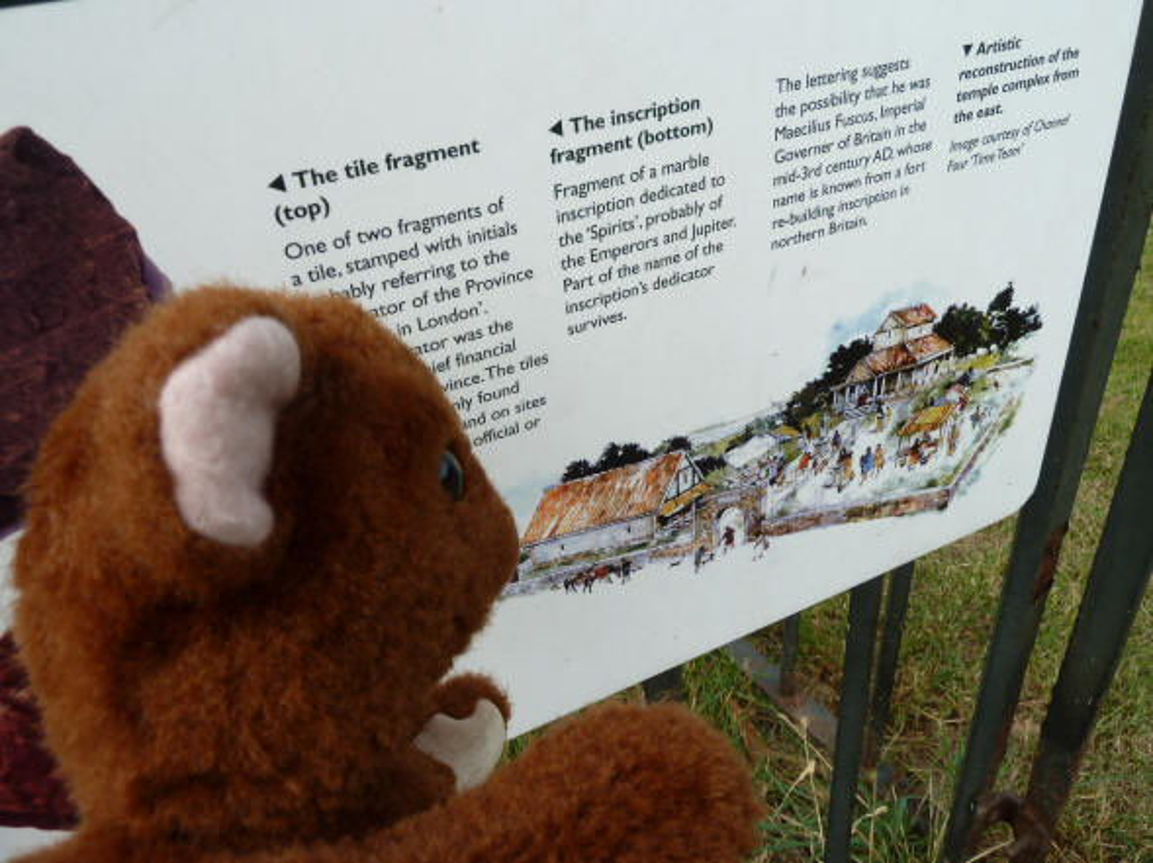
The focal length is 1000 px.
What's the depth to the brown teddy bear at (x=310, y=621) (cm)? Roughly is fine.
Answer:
18
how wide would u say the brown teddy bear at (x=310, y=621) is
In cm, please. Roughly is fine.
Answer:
14
